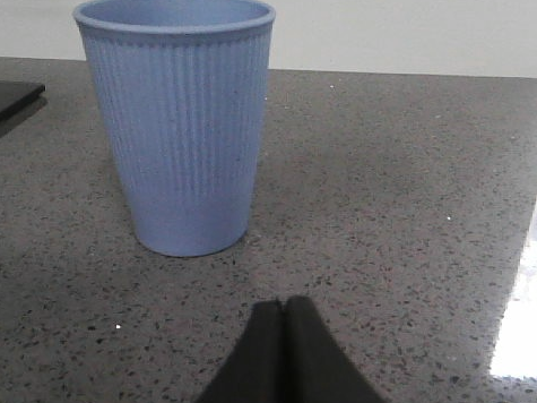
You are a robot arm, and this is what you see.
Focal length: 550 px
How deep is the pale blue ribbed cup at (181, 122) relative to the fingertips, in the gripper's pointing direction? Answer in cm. 11.6 cm
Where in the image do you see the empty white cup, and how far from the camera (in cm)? I don't see an empty white cup.
